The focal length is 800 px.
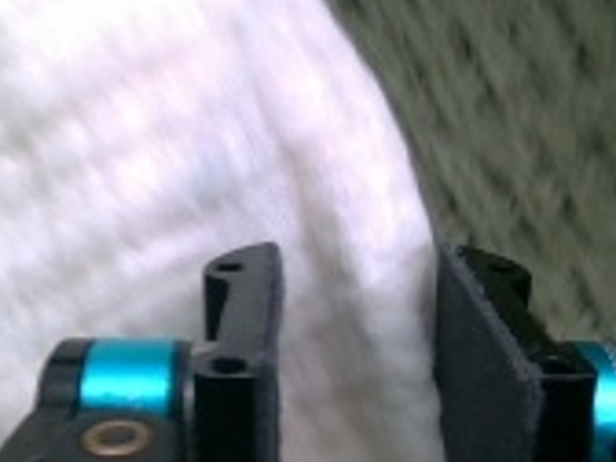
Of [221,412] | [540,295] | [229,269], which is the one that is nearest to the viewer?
[221,412]

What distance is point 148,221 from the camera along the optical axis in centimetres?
12.6

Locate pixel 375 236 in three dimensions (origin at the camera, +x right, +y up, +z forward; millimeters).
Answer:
(10, -1, 124)

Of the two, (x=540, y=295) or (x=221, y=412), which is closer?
(x=221, y=412)

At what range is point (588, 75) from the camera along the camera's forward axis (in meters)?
0.149

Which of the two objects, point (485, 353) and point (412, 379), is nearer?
point (485, 353)

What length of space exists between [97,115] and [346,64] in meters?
0.044

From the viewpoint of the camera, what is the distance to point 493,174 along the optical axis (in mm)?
146

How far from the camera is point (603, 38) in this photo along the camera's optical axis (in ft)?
0.492

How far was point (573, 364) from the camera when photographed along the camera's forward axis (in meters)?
0.078

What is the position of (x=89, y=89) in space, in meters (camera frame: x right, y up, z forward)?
(-0.035, 0.023, 0.128)

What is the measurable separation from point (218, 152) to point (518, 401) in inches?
2.68

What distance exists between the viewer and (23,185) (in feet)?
0.407

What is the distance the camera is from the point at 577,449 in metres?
0.076

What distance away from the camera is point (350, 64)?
0.143 metres

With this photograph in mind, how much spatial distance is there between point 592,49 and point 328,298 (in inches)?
2.75

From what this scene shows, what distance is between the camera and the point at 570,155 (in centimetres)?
14.7

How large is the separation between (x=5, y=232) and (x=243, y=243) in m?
0.037

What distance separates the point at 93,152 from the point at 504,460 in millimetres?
80

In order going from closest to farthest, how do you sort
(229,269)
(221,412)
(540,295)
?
1. (221,412)
2. (229,269)
3. (540,295)

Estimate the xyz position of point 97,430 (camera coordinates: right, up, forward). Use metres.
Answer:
(-0.019, -0.018, 0.071)

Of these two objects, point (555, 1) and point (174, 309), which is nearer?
point (174, 309)
